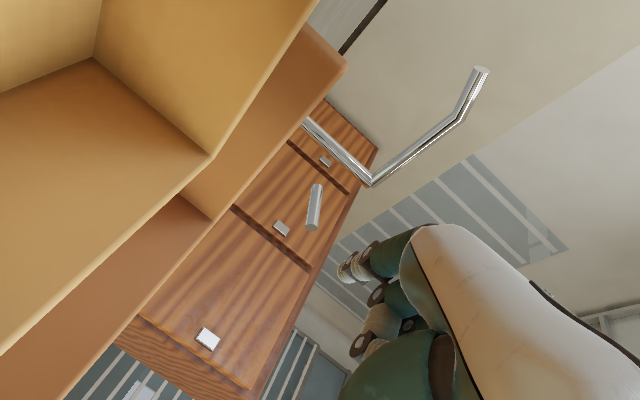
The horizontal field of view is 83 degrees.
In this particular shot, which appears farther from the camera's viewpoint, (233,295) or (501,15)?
(501,15)

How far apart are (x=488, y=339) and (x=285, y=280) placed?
3.800 feet

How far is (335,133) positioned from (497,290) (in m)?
1.711

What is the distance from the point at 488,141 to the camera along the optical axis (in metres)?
1.748

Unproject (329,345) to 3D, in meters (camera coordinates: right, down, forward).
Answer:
(0.089, 1.356, 3.372)

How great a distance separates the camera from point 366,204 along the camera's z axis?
7.464 ft

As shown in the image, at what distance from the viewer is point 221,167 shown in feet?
0.736

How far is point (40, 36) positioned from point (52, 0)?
13mm

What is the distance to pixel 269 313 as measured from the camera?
1.113 m

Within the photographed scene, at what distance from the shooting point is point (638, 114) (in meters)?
1.535

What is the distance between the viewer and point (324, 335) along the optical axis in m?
3.393

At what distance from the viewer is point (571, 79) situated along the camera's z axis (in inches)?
57.82

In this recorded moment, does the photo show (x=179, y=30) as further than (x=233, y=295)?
No

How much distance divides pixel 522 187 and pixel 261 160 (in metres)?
2.045

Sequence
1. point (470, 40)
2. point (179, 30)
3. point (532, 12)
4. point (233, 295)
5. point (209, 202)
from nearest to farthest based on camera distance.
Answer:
1. point (179, 30)
2. point (209, 202)
3. point (233, 295)
4. point (532, 12)
5. point (470, 40)

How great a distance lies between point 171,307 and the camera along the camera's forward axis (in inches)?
37.81

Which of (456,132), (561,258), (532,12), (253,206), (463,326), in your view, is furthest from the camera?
(561,258)

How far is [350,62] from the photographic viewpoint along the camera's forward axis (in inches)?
69.19

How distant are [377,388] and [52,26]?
14.4 centimetres

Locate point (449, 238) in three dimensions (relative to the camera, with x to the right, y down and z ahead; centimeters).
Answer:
(4.3, 1.3, 12.2)

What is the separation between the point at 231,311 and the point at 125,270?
2.926 feet

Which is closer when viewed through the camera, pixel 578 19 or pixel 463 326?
pixel 463 326

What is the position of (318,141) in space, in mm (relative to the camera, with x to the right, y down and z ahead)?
(-3, -126, 780)
